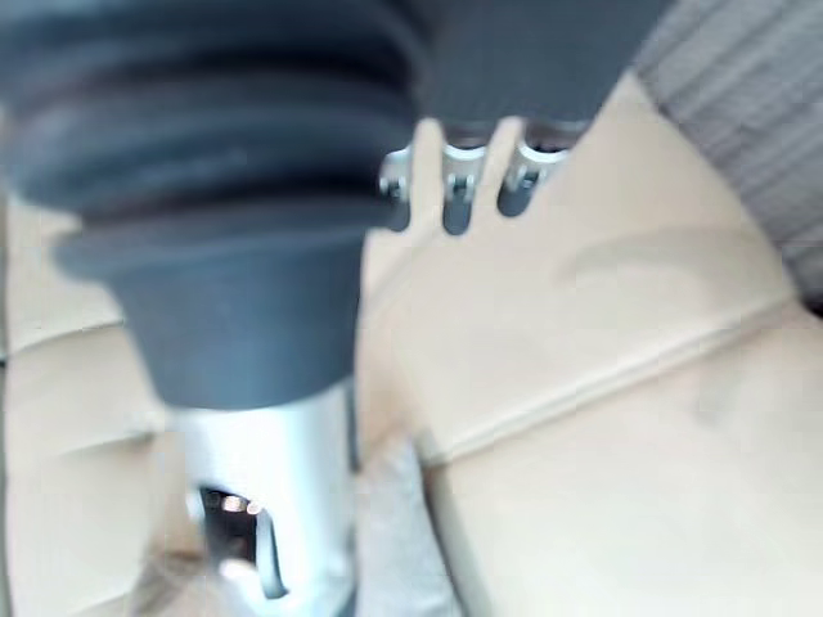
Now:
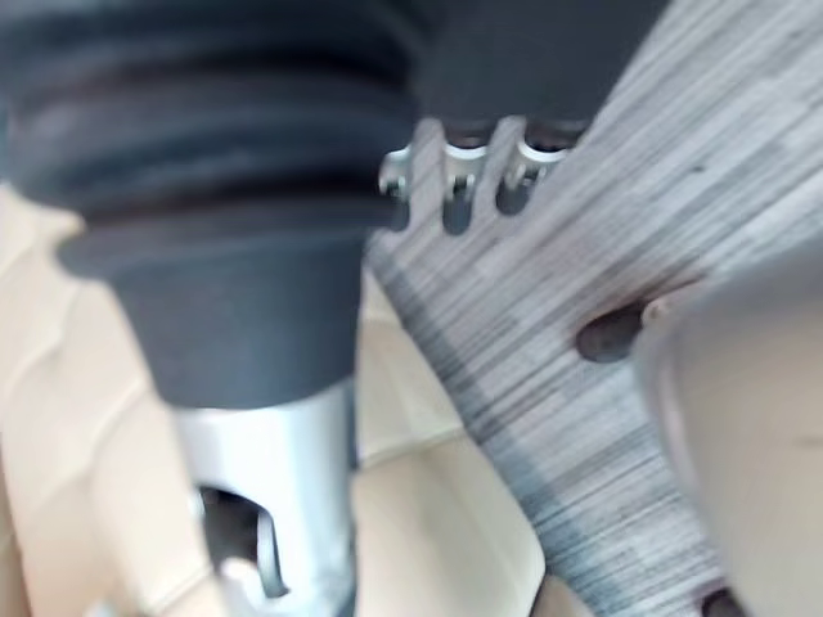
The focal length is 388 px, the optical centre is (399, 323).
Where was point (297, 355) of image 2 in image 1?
on the gripper
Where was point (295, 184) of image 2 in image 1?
on the gripper
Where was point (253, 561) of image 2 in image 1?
on the gripper
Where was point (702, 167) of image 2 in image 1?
out of view
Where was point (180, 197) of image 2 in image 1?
on the gripper
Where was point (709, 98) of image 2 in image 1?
out of view
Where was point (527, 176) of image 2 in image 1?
on the gripper
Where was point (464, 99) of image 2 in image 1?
on the gripper
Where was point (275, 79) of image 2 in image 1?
on the gripper
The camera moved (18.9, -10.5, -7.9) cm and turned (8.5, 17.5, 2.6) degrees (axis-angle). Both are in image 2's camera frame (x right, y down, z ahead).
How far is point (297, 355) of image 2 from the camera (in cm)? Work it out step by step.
In image 1: it moves with the camera, so can't triangulate
Estimated depth ≈ 5.1 cm
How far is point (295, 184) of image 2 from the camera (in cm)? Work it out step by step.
In image 1: it moves with the camera, so can't triangulate
Estimated depth ≈ 4.5 cm
